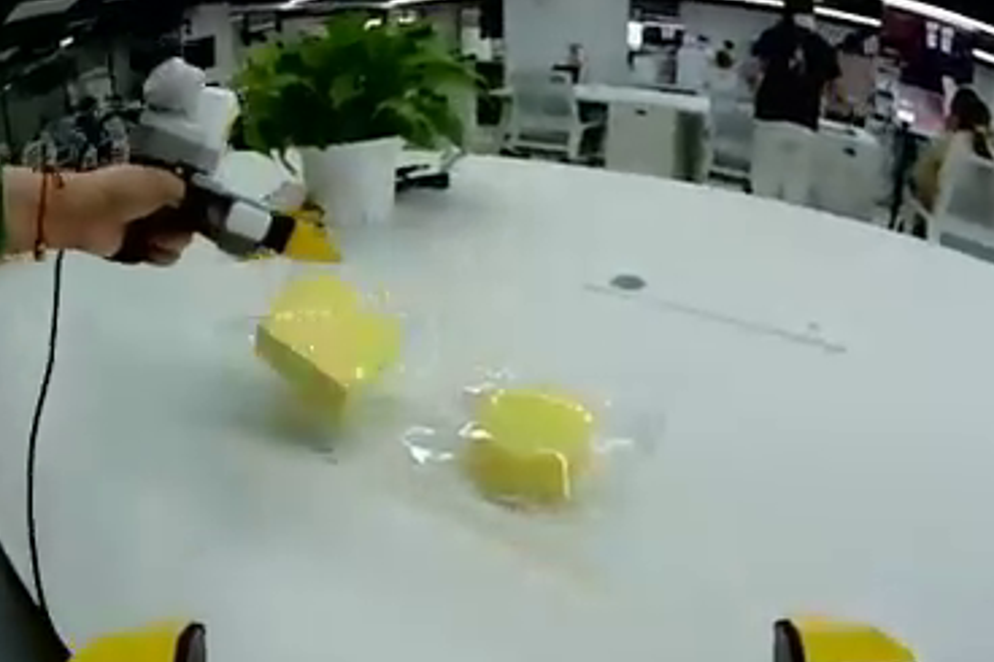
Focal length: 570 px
If the photo is rotated 90 degrees clockwise, which ends up farther right: the yellow block near (530, 441) or the potted plant?
the potted plant
Scanning the image like a line of Arabic text, which would you come to first, the yellow block near (530, 441) or the potted plant?
the yellow block
Scanning the image column by column from right to left, which do you reach first, the potted plant or the yellow block near (530, 441)?
the yellow block
Taking image rows numbered from the top, is the row of the potted plant minus the row of the yellow block near (530, 441) positive or negative?
negative
Leaving out the nearer of the potted plant and the yellow block near (530, 441) to the camera, is the potted plant the one left?
yes
